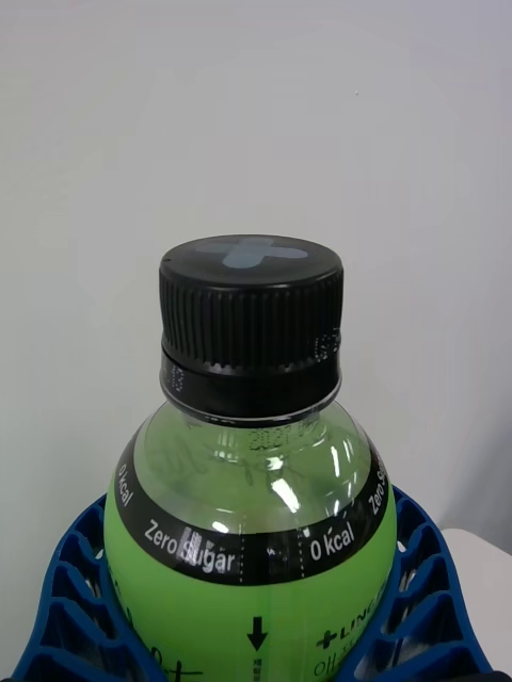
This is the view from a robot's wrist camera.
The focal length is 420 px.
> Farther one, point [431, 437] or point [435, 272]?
point [431, 437]
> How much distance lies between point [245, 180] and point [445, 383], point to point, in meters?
0.327
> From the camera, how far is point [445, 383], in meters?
0.439
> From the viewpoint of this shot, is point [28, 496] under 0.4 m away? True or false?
True
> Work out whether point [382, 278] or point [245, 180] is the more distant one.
point [382, 278]
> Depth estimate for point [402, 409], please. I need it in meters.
0.396
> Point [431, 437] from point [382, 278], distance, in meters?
0.231
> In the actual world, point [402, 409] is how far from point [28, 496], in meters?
0.315
